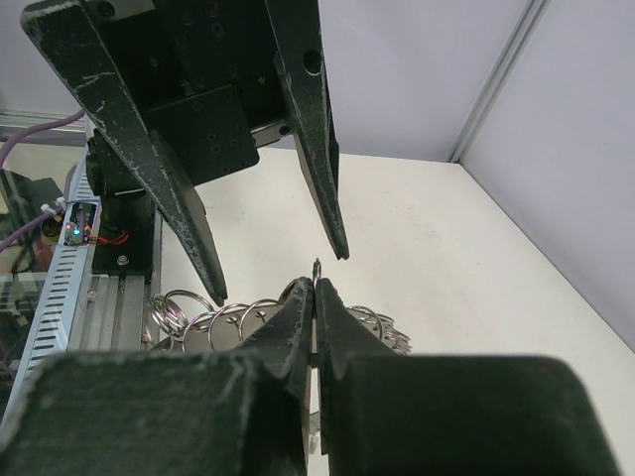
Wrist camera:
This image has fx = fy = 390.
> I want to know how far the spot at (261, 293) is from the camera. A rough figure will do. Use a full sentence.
The range from the camera to the spot at (261, 293) is 52 centimeters.
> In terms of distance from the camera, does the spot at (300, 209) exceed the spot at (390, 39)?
No
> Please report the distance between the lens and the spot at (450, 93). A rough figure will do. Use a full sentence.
The photo places the spot at (450, 93) at a depth of 90 centimeters.
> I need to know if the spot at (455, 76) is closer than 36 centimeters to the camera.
No
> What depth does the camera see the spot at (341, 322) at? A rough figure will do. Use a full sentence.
Along the camera's viewing axis, the spot at (341, 322) is 10 centimeters out.
